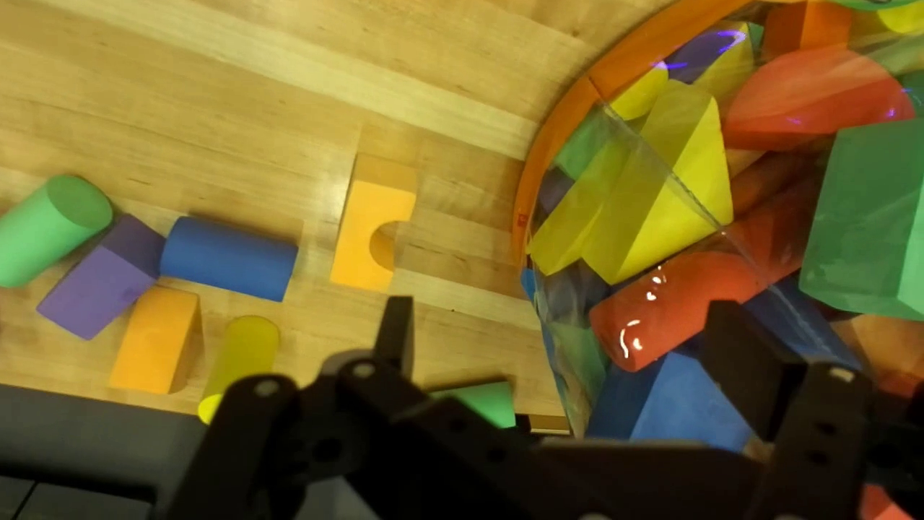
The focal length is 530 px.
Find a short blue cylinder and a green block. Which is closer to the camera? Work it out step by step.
Short blue cylinder: at (229, 258), depth ≈ 32.1 cm
Green block: at (862, 216), depth ≈ 20.9 cm
Comparison: 20.9 < 32.1
Closer: green block
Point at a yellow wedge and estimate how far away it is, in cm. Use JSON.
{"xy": [676, 187], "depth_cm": 24.1}
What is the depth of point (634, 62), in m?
0.28
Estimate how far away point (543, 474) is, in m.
0.08
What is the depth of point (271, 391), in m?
0.10
